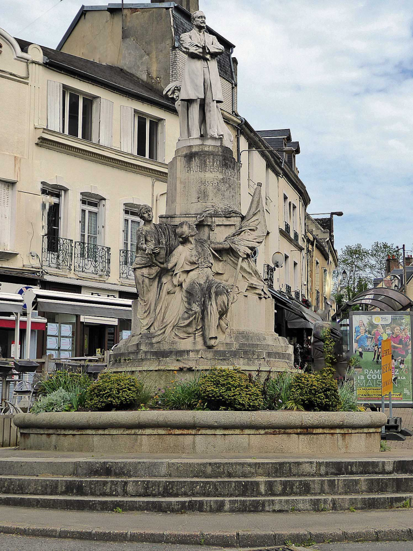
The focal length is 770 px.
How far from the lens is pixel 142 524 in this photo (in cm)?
754

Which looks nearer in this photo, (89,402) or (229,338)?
(89,402)

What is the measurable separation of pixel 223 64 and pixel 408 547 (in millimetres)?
27836

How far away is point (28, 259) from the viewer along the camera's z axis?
2398 cm

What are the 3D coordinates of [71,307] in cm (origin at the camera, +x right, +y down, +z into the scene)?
(-415, 99, 2373)

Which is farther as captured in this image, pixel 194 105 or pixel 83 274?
pixel 83 274

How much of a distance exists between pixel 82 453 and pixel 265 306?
5.15 meters

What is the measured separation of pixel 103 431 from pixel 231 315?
4.02 m

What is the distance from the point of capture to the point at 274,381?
1169cm

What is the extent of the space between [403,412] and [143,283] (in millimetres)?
11256

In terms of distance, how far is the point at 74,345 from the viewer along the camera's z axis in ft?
83.6

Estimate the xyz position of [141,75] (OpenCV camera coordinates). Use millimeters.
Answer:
(-2640, -8090, 31141)

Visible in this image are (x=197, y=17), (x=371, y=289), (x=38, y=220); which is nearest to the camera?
(x=197, y=17)

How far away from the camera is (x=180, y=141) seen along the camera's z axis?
49.1 feet

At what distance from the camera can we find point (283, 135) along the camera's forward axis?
144 feet

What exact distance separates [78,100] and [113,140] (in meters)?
1.86

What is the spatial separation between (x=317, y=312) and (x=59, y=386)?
29069mm

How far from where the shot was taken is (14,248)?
23.7 metres

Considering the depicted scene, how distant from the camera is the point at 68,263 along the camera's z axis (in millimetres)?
25172

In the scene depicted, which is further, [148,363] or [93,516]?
[148,363]

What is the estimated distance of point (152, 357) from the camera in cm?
1262

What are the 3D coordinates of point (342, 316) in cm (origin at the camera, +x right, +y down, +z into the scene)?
(389, 116, 2205)

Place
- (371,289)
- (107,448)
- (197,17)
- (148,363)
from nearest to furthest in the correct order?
1. (107,448)
2. (148,363)
3. (197,17)
4. (371,289)
